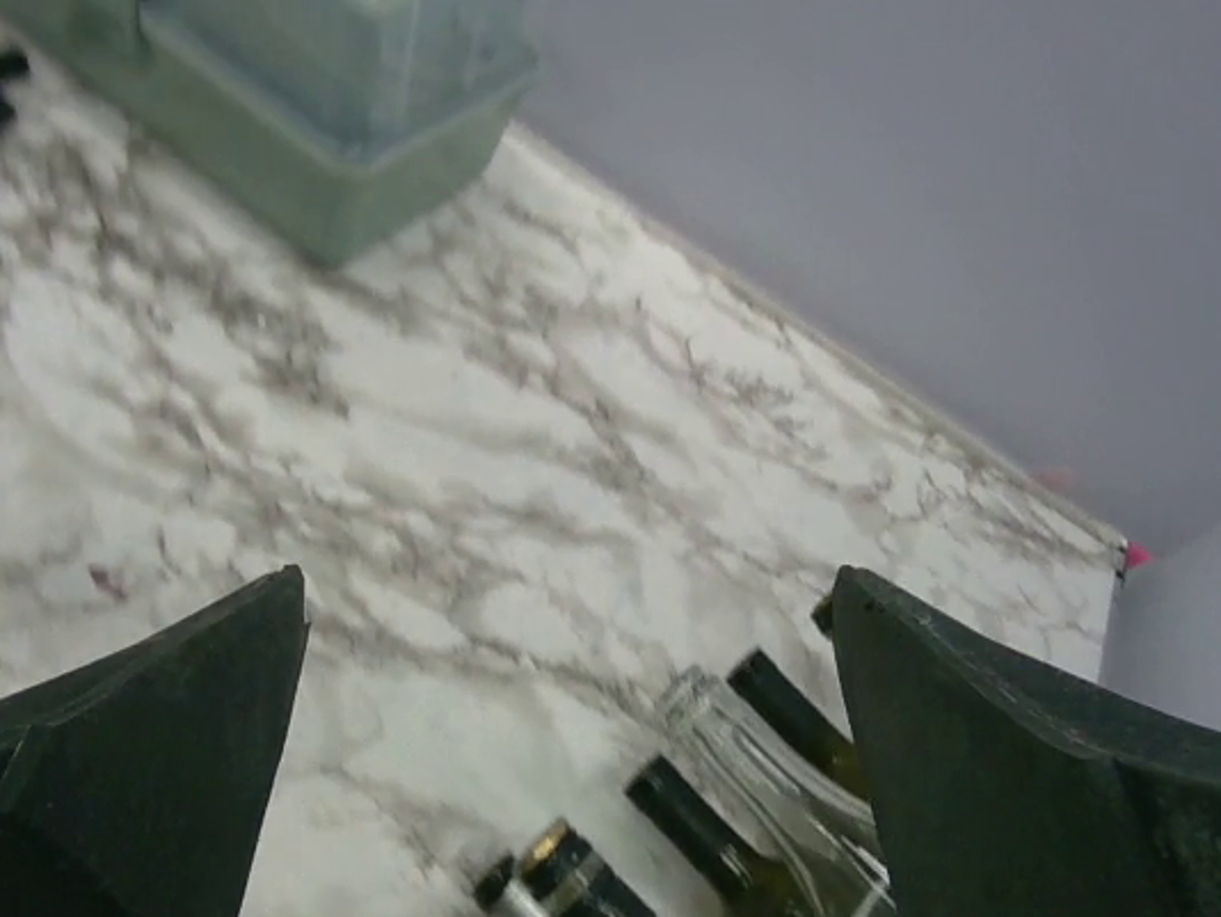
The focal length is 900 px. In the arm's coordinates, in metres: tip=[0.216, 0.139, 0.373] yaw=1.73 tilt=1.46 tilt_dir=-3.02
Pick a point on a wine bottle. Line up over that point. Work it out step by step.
Wine bottle: pixel (760, 680)
Going straight down, the gripper lands at: (345, 907)
Offset right in the picture ≈ 0.211 m
Offset up in the picture ≈ 0.122 m
Picture right, in the arm's axes = (cos(yaw), sin(yaw)) = (cos(1.73), sin(1.73)) = (-0.159, 0.987)
Picture up, in the arm's axes = (-sin(yaw), cos(yaw)) = (-0.987, -0.159)
Move = offset right · picture right + offset up · picture up = 0.211 · (-0.159, 0.987) + 0.122 · (-0.987, -0.159) = (-0.154, 0.189) m
Target = tip + move = (0.216, 0.139) + (-0.154, 0.189) = (0.062, 0.328) m
Distance to move = √((-0.154)² + 0.189²) = 0.244 m
Lined up before moving (within 0.02 m)? 0.244 ≥ 0.02, so no
